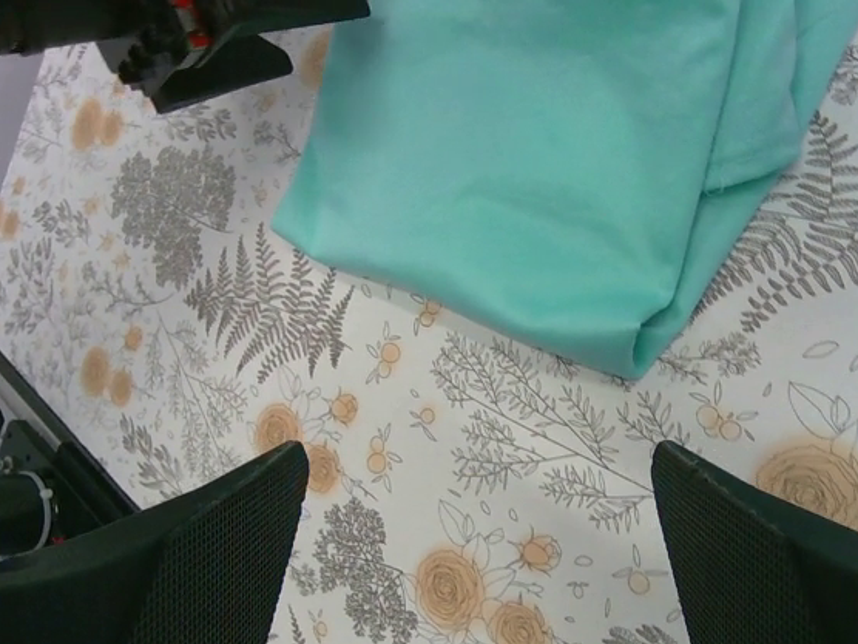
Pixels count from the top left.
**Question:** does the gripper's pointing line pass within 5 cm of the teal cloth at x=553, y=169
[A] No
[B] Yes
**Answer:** [B] Yes

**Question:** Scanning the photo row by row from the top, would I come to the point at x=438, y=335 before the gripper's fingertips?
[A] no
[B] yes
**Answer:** [B] yes

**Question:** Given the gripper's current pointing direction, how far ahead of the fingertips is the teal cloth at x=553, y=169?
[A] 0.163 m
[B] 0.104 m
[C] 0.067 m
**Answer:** [A] 0.163 m

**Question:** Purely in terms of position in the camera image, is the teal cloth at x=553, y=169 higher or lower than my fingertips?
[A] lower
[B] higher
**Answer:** [B] higher

